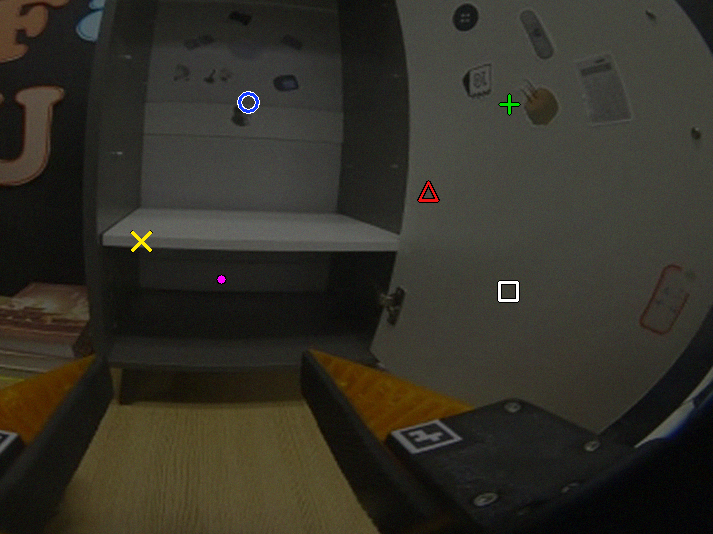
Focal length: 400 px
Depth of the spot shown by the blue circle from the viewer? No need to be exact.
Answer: 67 cm
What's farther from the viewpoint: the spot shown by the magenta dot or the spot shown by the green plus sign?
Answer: the spot shown by the magenta dot
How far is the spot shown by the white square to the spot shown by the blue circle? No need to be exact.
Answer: 61 cm
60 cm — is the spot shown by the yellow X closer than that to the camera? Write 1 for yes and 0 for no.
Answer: 1
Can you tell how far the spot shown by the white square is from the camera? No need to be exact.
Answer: 34 cm
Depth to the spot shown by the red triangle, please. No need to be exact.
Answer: 46 cm
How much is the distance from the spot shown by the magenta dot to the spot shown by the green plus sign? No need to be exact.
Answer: 70 cm
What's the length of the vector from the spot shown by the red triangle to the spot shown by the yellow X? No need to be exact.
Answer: 36 cm
